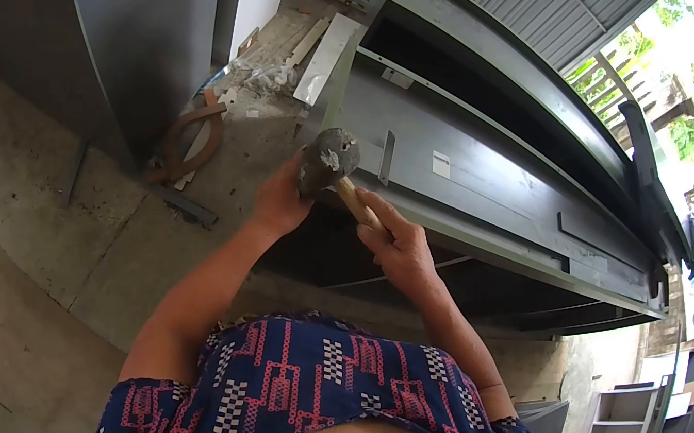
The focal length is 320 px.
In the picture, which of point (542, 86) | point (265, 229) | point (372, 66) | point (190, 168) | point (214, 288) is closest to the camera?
point (214, 288)

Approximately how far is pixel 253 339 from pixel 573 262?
0.783 metres

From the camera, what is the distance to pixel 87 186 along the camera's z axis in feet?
3.337

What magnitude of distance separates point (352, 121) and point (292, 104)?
1.134 m

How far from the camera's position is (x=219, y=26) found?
111.0 centimetres

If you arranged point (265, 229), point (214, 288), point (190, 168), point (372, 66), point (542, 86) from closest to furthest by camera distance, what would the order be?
point (214, 288) → point (265, 229) → point (372, 66) → point (542, 86) → point (190, 168)

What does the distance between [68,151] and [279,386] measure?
1.389 m

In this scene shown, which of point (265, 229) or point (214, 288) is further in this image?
point (265, 229)

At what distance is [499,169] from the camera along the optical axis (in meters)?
0.642

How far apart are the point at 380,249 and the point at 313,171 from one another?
11.7cm

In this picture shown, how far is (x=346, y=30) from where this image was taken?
1.745 metres

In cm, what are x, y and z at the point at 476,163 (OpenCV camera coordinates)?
(27.0, -10.2, 61.2)

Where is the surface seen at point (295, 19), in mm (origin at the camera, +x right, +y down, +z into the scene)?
(-328, -1314, 1803)

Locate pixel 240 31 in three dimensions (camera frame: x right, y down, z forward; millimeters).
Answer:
(-513, -897, 1293)

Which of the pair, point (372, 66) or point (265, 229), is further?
point (372, 66)

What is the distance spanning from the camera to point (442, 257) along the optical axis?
0.614 m

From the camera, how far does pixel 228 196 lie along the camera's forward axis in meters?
1.309

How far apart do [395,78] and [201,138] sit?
104.3 cm

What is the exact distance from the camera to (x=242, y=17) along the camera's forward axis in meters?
1.199

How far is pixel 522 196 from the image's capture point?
65.8cm

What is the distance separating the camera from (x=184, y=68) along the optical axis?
3.479 feet

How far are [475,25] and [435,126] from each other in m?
0.463
